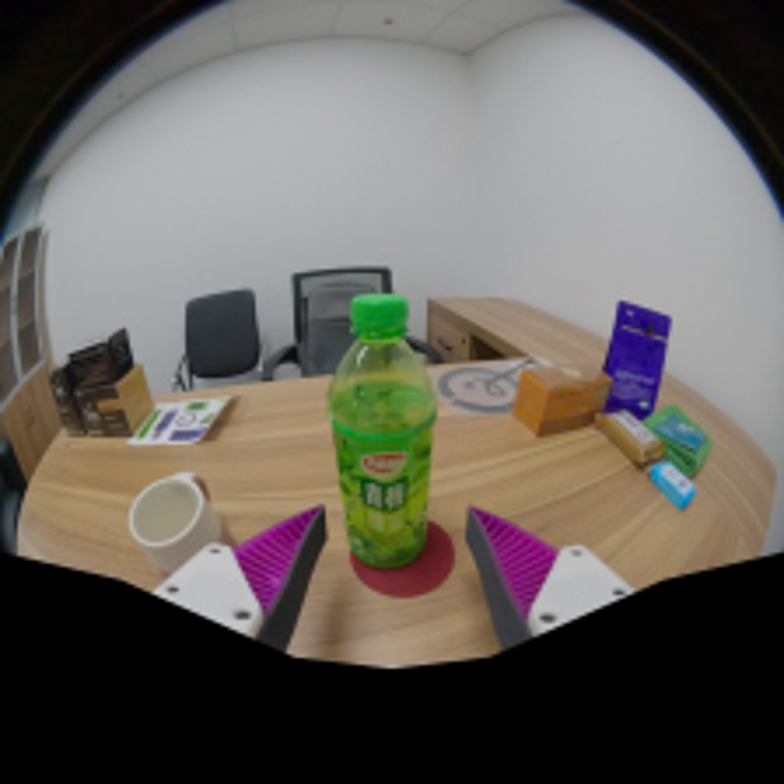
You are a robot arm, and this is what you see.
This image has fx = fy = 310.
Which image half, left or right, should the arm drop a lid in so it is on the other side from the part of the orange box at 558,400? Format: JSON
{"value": "left"}
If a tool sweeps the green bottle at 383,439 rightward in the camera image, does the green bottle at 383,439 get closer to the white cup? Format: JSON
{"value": "no"}
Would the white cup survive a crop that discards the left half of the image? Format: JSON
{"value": "no"}
